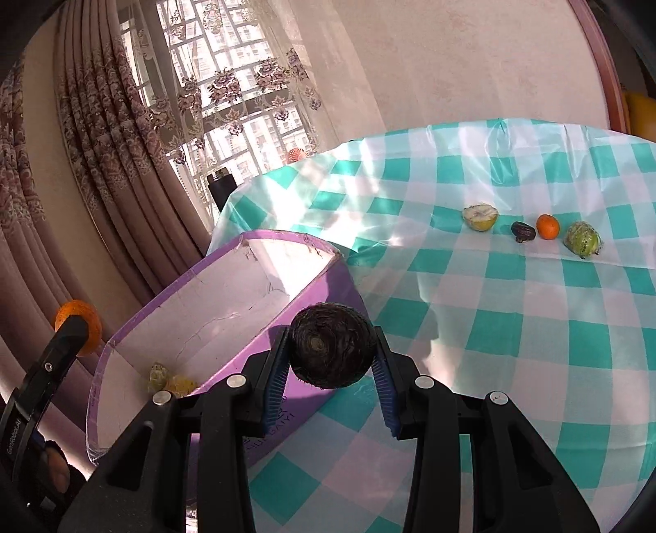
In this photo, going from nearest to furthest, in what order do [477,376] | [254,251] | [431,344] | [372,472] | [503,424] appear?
1. [503,424]
2. [372,472]
3. [477,376]
4. [431,344]
5. [254,251]

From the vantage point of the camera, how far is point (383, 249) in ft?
1.387

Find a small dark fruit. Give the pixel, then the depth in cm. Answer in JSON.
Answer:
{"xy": [522, 231], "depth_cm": 28.7}

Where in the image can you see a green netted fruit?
(582, 239)

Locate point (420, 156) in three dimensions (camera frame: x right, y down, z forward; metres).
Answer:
(0.185, -0.236, 0.454)

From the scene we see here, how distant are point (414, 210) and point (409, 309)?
20.5 cm

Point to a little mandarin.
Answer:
(548,226)

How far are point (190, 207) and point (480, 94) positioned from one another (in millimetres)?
1112

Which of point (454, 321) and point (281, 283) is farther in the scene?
point (281, 283)

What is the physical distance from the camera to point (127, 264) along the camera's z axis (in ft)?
2.286

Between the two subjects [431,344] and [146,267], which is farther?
[146,267]

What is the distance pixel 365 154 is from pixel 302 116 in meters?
0.954

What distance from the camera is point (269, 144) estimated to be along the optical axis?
1.282 m

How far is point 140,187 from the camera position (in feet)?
2.095

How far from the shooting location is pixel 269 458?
0.624 ft

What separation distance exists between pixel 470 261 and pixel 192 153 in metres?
1.071

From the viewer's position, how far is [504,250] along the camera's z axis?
30.3 cm

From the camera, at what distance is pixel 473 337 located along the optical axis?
223mm

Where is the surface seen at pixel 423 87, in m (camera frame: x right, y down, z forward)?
(0.383, -0.756, 0.781)

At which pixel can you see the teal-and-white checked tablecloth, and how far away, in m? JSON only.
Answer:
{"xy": [513, 328], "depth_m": 0.207}

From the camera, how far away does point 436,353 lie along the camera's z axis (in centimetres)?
22.9
